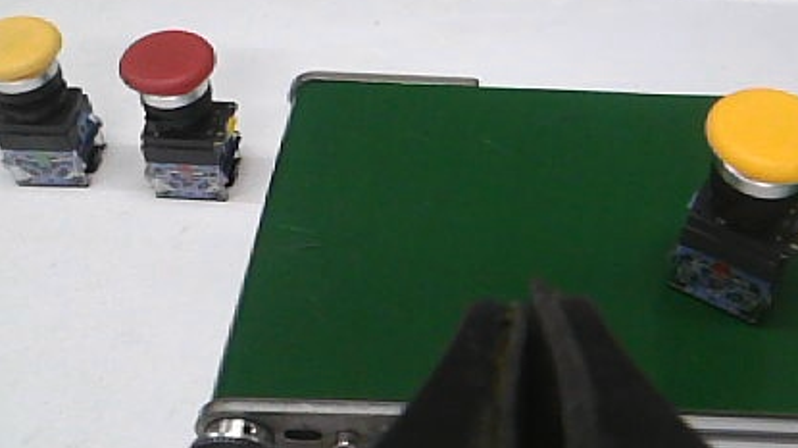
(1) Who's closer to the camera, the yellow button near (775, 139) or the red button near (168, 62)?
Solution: The yellow button.
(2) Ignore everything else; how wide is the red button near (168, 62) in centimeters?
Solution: 4 cm.
